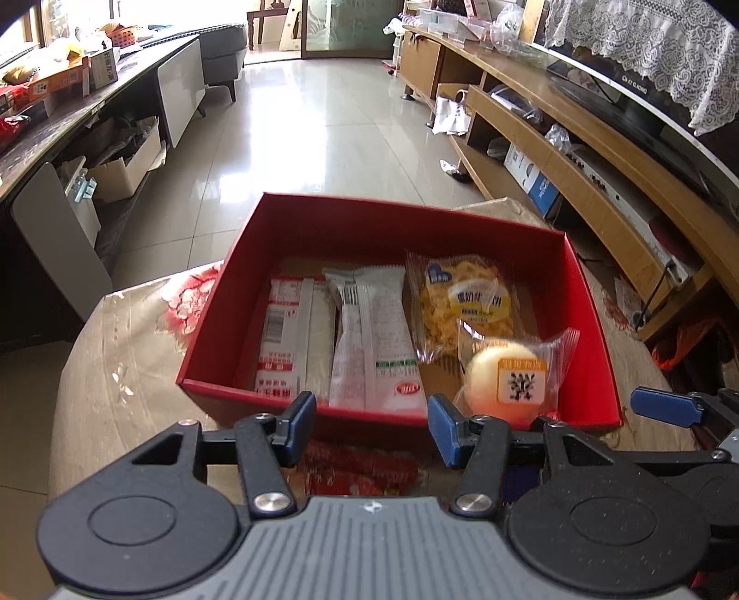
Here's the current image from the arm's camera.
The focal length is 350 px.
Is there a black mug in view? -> No
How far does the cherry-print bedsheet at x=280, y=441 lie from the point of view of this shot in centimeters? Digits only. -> No cherry-print bedsheet in view
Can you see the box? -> Yes
